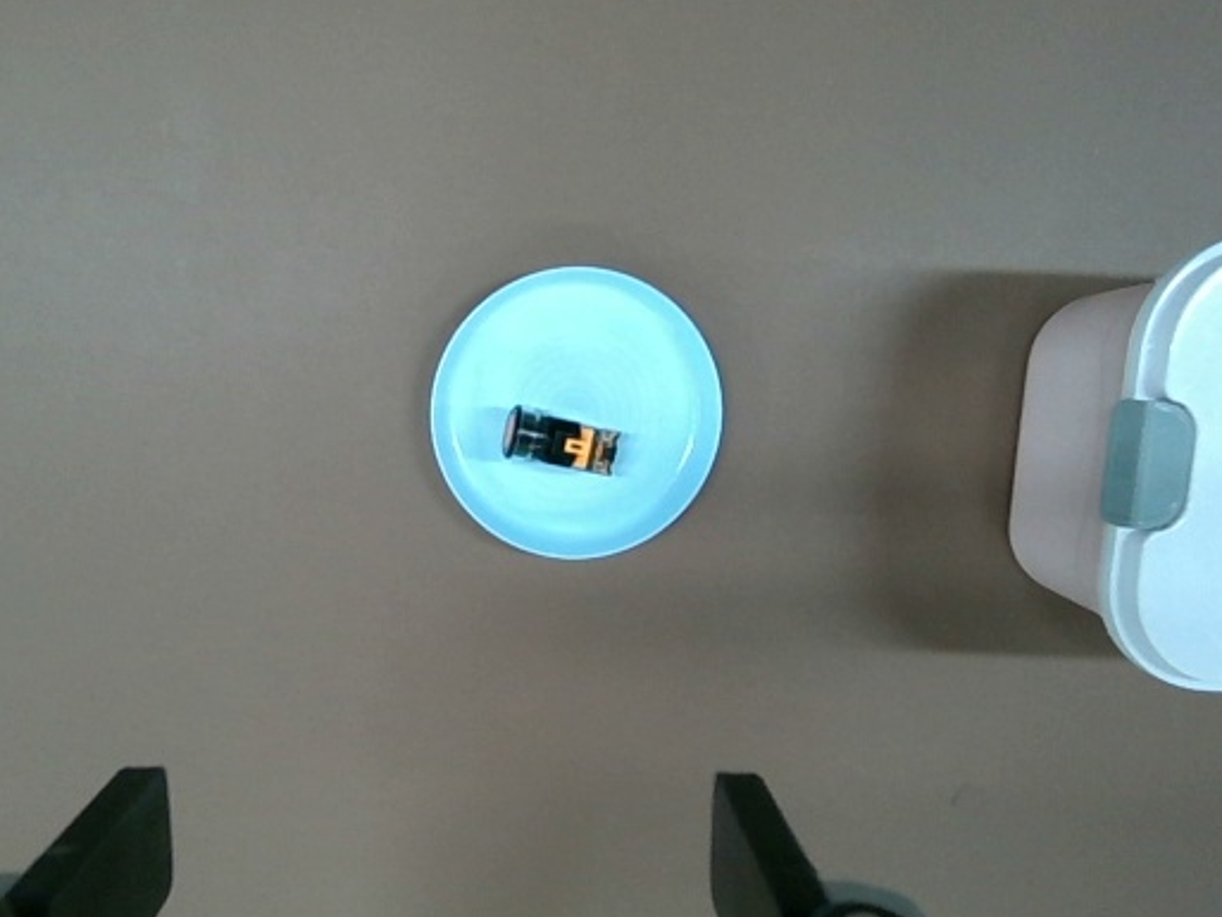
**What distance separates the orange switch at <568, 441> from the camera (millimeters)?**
around 567 mm

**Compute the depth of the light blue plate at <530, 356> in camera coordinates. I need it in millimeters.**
around 597 mm

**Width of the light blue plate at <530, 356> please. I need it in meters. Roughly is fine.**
around 0.19 m

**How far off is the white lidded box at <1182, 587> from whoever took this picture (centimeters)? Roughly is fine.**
around 47 cm

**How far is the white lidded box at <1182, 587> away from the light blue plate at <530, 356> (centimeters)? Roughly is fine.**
around 38 cm

